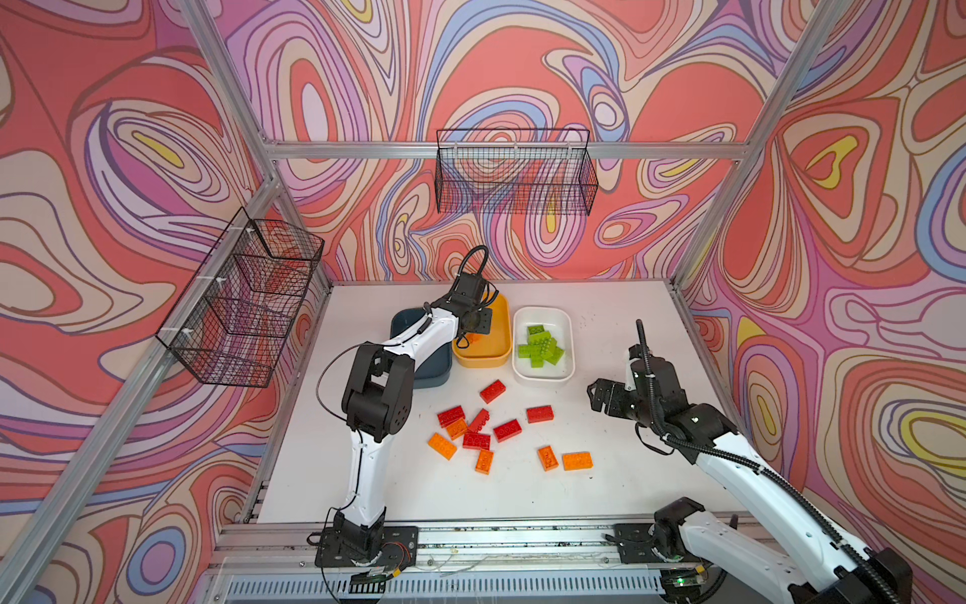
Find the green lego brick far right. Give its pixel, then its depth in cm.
(555, 354), 101.8 cm
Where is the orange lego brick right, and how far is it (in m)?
(571, 461), 0.847 m
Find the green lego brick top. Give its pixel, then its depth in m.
(544, 338), 1.063 m
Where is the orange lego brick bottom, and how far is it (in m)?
(484, 461), 0.859 m
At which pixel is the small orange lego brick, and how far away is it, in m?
(454, 429), 0.899 m
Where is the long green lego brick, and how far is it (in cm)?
(524, 351), 104.7 cm
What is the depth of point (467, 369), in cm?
103.0
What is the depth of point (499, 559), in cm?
73.5
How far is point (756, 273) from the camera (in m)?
0.917
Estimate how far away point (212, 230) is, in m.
0.755
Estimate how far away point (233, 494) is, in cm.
80.4
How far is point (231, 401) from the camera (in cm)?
81.6
